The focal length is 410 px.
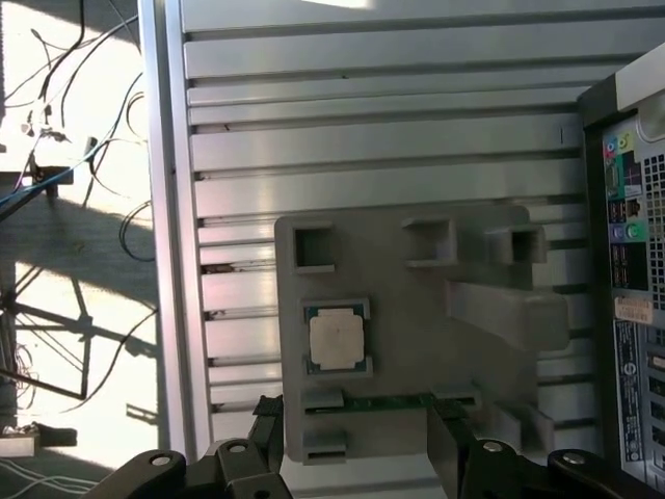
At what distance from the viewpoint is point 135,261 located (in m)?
1.162

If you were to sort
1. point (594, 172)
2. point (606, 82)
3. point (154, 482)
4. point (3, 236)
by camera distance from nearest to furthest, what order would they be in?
point (154, 482)
point (606, 82)
point (594, 172)
point (3, 236)

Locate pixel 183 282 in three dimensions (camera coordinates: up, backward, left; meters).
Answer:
(-0.024, -0.349, 0.127)

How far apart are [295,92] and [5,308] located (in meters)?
1.229

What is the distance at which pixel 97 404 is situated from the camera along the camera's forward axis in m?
1.164

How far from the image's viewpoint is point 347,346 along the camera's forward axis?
0.331 meters

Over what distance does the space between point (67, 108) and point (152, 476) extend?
135.9 cm

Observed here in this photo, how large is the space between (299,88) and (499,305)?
24.0cm

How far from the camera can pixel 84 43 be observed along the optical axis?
45.34 inches

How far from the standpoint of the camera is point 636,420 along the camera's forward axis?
13.46 inches

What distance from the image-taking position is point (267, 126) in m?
0.350

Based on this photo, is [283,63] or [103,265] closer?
[283,63]

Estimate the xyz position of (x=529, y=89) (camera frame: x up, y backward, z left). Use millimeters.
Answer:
(144, -356, -172)

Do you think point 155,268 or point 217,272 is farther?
point 155,268

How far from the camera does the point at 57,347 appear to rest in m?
1.158

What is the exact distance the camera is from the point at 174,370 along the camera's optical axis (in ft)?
1.136

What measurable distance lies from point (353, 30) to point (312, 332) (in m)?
0.258

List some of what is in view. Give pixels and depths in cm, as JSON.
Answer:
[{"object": "sunny floor", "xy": [72, 208], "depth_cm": 115.5}]
